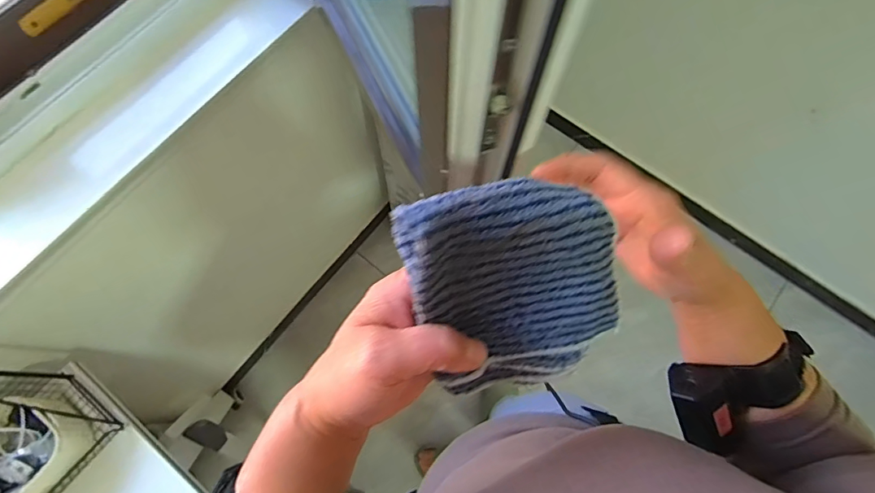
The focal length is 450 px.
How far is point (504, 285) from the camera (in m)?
0.221
